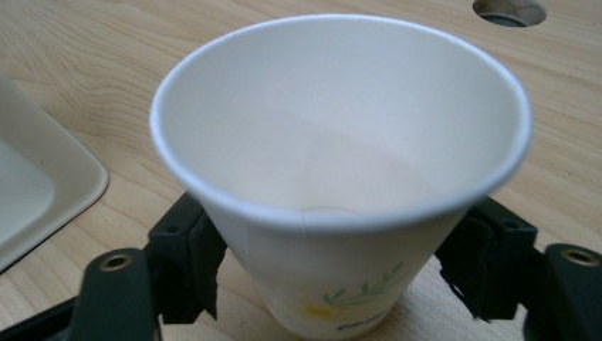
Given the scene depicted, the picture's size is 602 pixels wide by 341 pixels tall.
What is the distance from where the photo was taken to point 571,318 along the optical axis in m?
0.050

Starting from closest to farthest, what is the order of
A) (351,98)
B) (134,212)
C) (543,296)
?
(543,296) < (351,98) < (134,212)

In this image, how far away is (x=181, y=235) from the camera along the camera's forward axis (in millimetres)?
65

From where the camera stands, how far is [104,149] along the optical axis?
167 millimetres

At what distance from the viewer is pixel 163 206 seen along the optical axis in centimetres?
14.4

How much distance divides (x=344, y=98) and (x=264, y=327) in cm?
8.5

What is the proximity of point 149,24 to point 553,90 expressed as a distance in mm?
281

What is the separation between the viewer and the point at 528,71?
185mm

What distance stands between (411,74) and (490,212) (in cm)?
3.8

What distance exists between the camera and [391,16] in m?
0.230

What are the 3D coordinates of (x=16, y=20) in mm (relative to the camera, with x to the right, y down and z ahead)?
(-238, -126, 258)

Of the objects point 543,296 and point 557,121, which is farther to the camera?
point 557,121

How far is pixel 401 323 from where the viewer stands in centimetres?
11.0

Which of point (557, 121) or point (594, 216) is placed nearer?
point (594, 216)

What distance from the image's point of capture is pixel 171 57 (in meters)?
0.214

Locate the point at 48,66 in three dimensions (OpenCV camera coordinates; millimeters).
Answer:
(-178, -75, 217)

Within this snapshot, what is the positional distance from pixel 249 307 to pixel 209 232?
0.055 metres

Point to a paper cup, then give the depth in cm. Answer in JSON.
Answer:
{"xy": [341, 162], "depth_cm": 9.6}
